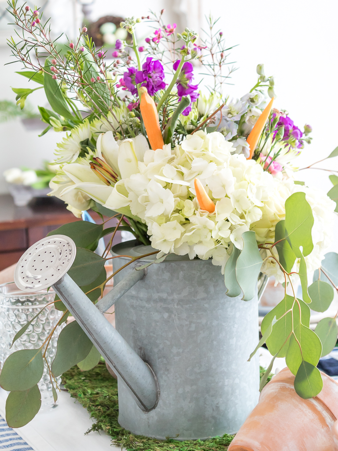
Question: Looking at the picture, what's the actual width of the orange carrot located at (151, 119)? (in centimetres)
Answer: Best guess: 1.9 cm.

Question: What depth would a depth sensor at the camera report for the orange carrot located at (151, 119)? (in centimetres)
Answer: About 81.0 cm from the camera.

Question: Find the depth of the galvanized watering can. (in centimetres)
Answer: Roughly 84.1 cm from the viewpoint.

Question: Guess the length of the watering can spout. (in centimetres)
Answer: About 22.9 cm.

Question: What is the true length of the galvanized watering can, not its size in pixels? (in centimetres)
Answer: Roughly 34.1 cm.

